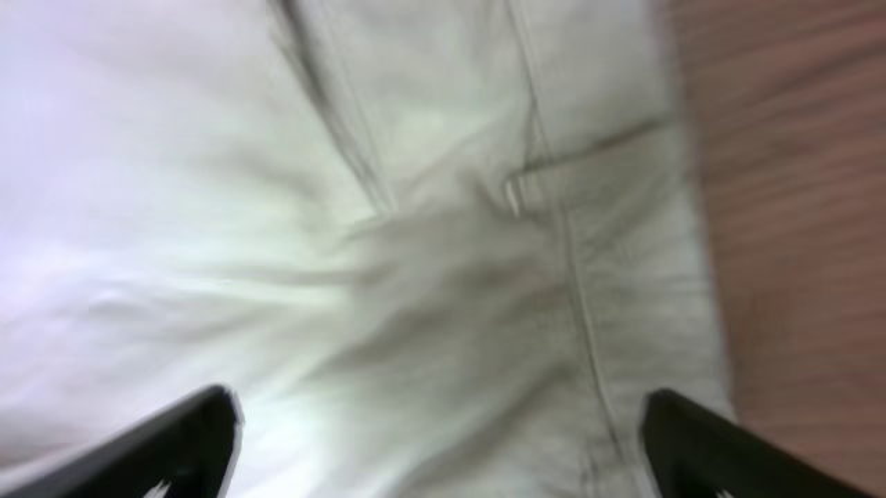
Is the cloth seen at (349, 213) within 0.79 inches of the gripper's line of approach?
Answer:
no
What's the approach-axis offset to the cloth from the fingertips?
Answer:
3.3 inches
